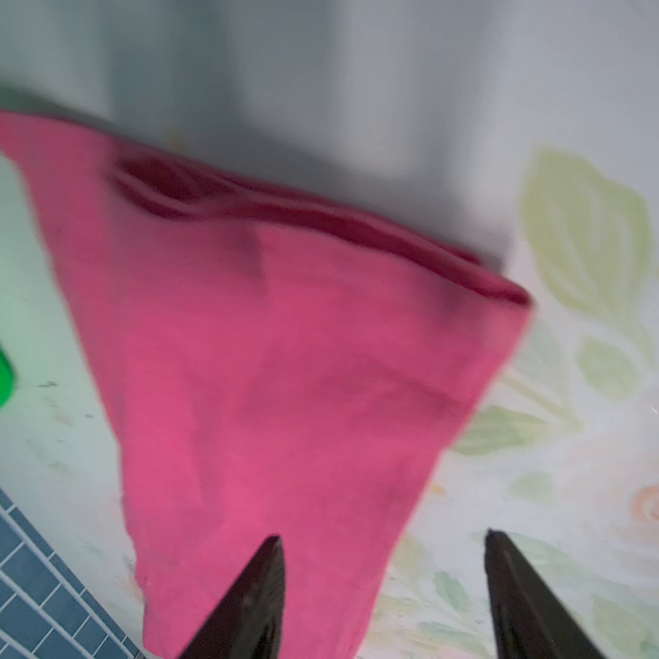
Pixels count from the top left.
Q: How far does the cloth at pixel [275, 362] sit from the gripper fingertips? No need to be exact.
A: 9 cm
